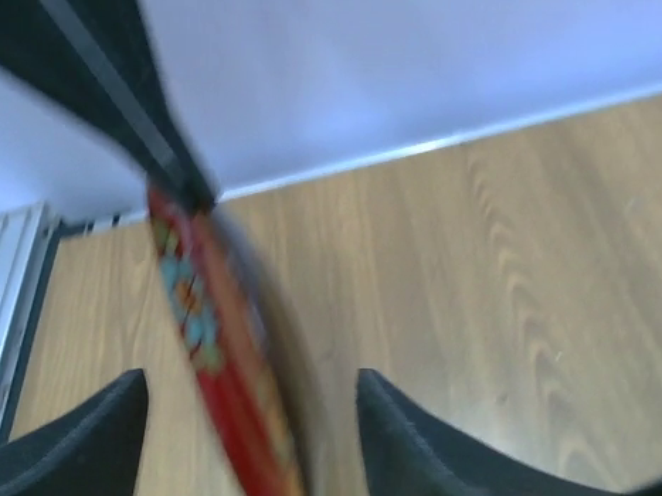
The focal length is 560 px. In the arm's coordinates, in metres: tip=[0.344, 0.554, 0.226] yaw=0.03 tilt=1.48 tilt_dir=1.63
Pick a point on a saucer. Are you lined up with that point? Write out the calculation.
Saucer: at (233, 391)
Where the gripper would land if lowered vertically: (250, 382)
Gap right in the image ≈ -0.003 m
Gap up in the image ≈ -0.004 m
Image right, in the arm's axes = (cos(yaw), sin(yaw)) = (cos(0.03), sin(0.03)) = (1.000, 0.030)
Image up, in the arm's axes = (-sin(yaw), cos(yaw)) = (-0.030, 1.000)
Move = gap right · image right + gap up · image up = -0.003 · (1.000, 0.030) + (-0.004) · (-0.030, 1.000) = (-0.003, -0.004) m
Goal = tip + move = (0.344, 0.554) + (-0.003, -0.004) = (0.341, 0.550) m
Distance to move = √((-0.003)² + (-0.004)²) = 0.005 m
Lined up (within 0.02 m)? 0.005 < 0.02, so yes
